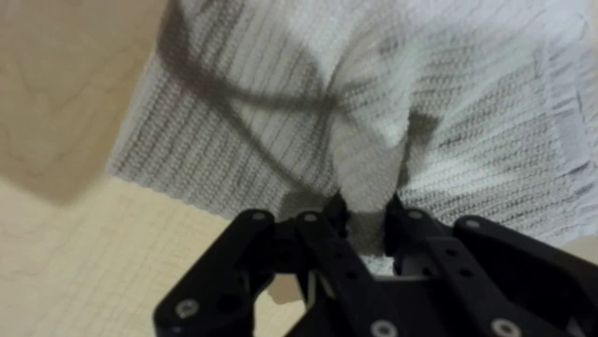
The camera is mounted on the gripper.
What is the distance between the camera and the point at column 296, row 17, in centimetres?
13.8 centimetres
distance from camera to the point at column 31, row 230, in centimetres?
19.0 centimetres
Give me the range from the camera to the point at column 370, row 94. Give it in centimetres.
14.0 centimetres
How much distance separates the camera from the point at column 207, row 27, in centimetres?
13.8 centimetres
Estimate the distance between the camera and the point at column 79, row 132. Give it in centimetres.
16.0 centimetres
